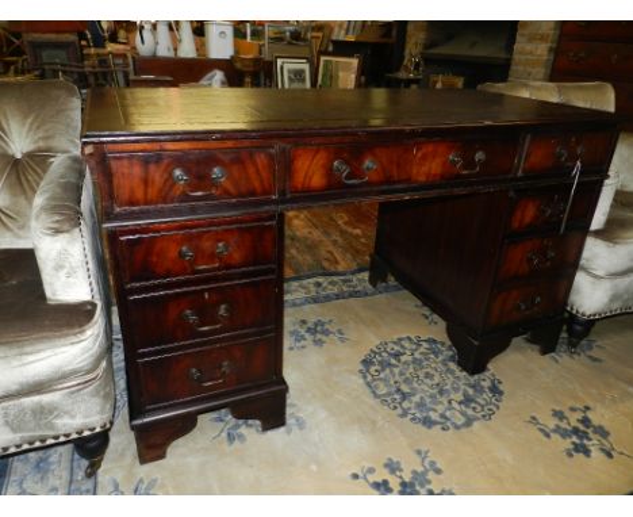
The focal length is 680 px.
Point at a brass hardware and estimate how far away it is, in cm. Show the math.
Position in the image: (215, 180)
Opposite edges: (173, 180), (225, 179)
Apparent size = √((225 - 173)² + (180 - 179)²) = 52 px
Physical size ≈ 11.4 cm
Depth = focal length × physical size / apparent size = 680 × 11.4 / 52 = 149.1 cm
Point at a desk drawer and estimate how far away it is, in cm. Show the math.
Position in the image: (191, 176)
Opposite edges: (112, 180), (273, 172)
Apparent size = √((273 - 112)² + (180 - 172)²) = 161 px
Physical size ≈ 35.4 cm
Depth = focal length × physical size / apparent size = 680 × 35.4 / 161 = 149.5 cm
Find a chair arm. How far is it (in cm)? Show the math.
Position in the image: (66, 233)
Opposite edges: (61, 156), (72, 301)
Apparent size = √((72 - 61)² + (301 - 156)²) = 145 px
Physical size ≈ 32.7 cm
Depth = focal length × physical size / apparent size = 680 × 32.7 / 145 = 153.4 cm
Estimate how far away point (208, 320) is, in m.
1.67
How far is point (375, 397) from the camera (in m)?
2.03
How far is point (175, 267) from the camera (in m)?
1.57
